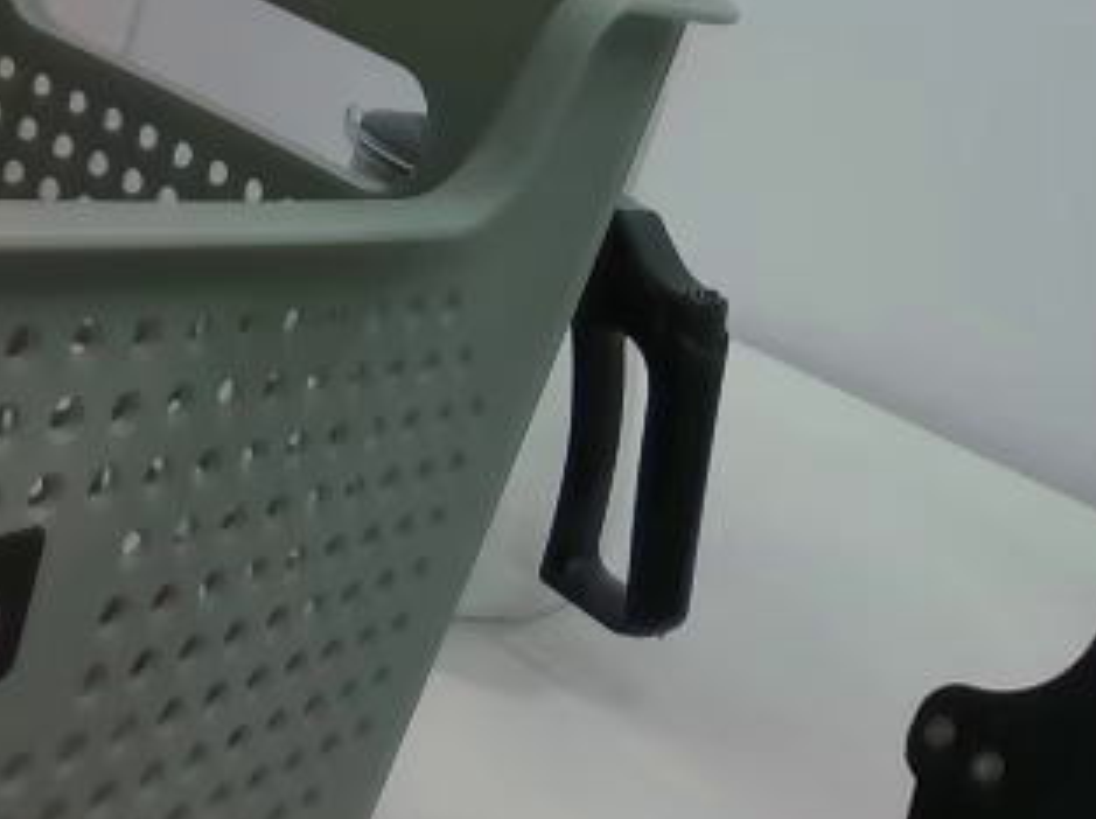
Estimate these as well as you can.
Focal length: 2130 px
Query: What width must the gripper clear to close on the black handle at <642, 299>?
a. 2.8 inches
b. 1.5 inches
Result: b
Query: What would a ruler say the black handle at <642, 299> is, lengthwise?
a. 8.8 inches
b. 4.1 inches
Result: b
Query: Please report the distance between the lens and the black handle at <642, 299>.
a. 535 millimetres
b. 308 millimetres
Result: a
